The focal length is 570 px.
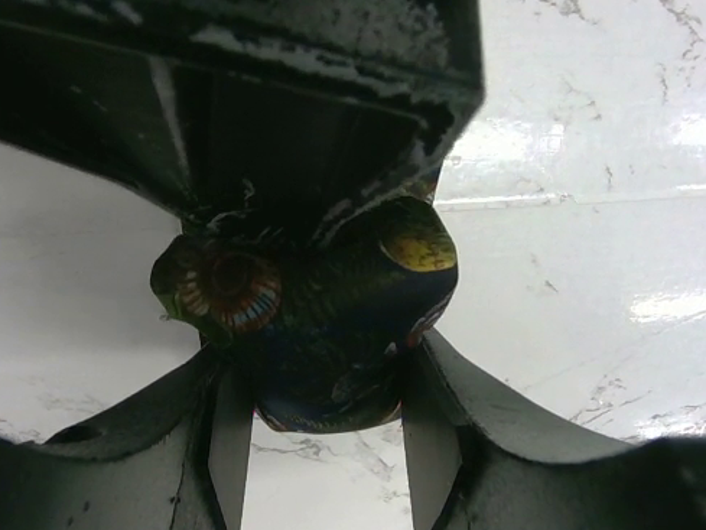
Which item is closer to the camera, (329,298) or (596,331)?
(329,298)

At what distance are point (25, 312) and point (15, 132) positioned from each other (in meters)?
0.098

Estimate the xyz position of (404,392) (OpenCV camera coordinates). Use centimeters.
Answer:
(1.1, 2.7, 12.4)

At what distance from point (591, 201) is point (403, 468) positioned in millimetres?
108

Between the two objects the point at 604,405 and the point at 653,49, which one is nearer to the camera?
the point at 653,49

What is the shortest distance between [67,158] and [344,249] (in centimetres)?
4.7

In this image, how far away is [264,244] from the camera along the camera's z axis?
9.8 centimetres

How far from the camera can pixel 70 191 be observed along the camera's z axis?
0.136 m

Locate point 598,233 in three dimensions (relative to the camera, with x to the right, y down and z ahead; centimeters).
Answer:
(7.0, -0.9, 16.5)

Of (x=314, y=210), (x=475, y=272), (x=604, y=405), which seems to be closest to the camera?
(x=314, y=210)

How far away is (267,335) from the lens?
0.327 feet

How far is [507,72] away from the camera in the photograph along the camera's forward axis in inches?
5.45

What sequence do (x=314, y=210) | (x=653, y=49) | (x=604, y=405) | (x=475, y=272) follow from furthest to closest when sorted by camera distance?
(x=604, y=405) > (x=475, y=272) > (x=653, y=49) > (x=314, y=210)

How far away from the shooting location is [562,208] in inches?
6.25

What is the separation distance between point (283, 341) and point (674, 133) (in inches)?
4.80

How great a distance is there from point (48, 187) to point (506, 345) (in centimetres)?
13.7

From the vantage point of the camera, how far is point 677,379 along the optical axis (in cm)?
19.8

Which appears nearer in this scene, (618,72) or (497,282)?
(618,72)

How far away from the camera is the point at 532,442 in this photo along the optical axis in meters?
0.069

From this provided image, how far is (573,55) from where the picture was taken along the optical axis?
13.9 cm

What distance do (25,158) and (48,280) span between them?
0.034m

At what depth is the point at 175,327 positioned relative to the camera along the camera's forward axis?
0.519 feet

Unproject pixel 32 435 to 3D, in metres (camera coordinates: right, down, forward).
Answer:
(-0.097, 0.052, 0.169)
